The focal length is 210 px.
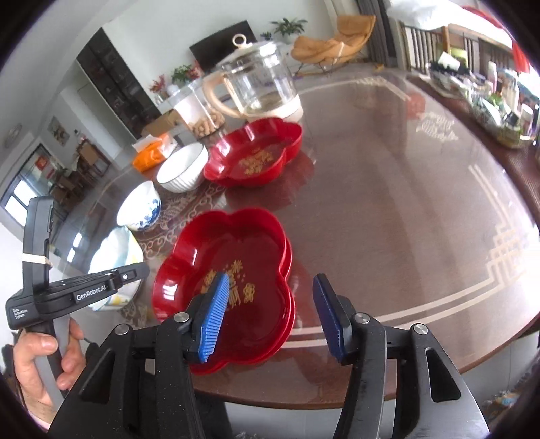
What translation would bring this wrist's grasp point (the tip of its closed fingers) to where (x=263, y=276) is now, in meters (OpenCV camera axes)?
(-0.005, 0.021, 0.092)

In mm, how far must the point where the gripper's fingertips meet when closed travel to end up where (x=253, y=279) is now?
98

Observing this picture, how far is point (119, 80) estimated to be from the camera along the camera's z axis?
2.05 m

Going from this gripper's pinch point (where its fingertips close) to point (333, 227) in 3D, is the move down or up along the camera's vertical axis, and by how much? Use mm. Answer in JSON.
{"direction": "up", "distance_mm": 32}

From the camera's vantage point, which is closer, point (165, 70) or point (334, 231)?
point (334, 231)

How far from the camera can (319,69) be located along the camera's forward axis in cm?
154.6

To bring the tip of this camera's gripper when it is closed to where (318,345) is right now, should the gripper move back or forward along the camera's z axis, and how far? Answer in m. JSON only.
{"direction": "forward", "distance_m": 0.042}

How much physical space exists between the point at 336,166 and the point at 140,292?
1.259 ft

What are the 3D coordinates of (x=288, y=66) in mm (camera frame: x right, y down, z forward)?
(270, -2028, 2114)

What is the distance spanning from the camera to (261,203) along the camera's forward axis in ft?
1.01

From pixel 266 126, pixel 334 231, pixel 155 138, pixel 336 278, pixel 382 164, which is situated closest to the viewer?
pixel 336 278

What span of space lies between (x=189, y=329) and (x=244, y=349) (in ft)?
0.43

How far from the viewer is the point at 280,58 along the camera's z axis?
35.5 centimetres

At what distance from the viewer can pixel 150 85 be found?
2279mm

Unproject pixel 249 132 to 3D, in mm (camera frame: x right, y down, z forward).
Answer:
(-36, -186, 397)

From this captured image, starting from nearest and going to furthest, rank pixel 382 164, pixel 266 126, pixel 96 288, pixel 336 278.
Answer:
pixel 96 288 → pixel 336 278 → pixel 382 164 → pixel 266 126

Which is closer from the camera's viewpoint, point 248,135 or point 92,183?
point 248,135

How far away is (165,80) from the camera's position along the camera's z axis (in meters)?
2.30

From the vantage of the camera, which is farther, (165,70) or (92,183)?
(92,183)

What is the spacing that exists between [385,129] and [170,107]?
10.701ft

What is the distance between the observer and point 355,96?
39.8 centimetres

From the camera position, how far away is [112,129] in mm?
3175

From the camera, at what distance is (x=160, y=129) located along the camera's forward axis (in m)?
2.55

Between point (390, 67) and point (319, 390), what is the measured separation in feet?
8.70

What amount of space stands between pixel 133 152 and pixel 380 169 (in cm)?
392.0

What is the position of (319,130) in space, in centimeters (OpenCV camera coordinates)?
(10.0, -17.7, 36.2)

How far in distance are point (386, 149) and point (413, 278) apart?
20.8cm
